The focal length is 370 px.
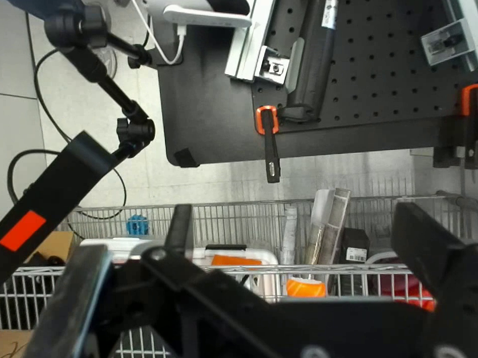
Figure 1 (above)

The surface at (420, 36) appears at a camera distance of 491 millimeters.
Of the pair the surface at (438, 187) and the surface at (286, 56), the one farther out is the surface at (438, 187).
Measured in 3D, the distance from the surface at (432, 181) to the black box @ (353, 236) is 379 millimeters.
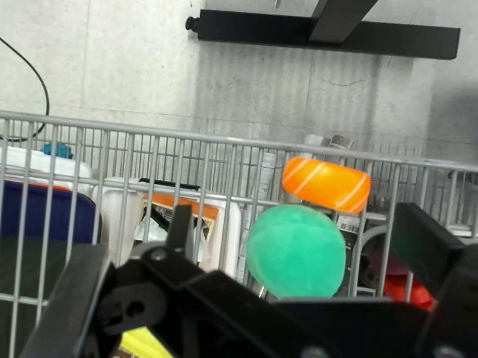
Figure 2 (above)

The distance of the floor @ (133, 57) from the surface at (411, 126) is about 768 millimeters.
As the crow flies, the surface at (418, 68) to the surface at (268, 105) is 398 millimeters.
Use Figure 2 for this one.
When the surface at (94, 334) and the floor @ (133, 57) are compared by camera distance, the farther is the floor @ (133, 57).
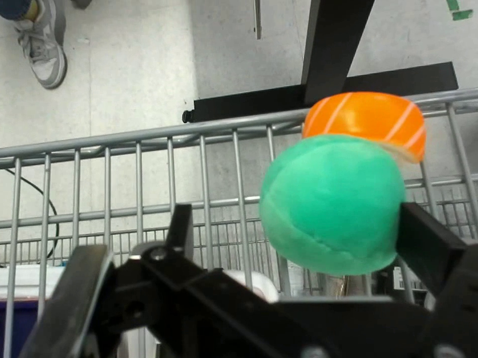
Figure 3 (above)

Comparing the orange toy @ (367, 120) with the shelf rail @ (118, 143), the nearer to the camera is the orange toy.
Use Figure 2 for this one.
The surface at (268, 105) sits 992 millimeters from the camera.
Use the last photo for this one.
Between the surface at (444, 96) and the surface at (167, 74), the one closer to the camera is the surface at (444, 96).
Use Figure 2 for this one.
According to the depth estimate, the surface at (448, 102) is 975 millimeters from the camera.
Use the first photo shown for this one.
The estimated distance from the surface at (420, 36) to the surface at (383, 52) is 50 millimeters.
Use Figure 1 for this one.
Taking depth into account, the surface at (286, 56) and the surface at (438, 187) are 976 millimeters apart.
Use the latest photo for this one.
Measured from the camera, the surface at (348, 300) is 98 millimeters away.
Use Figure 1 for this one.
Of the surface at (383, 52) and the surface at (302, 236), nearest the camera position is the surface at (383, 52).
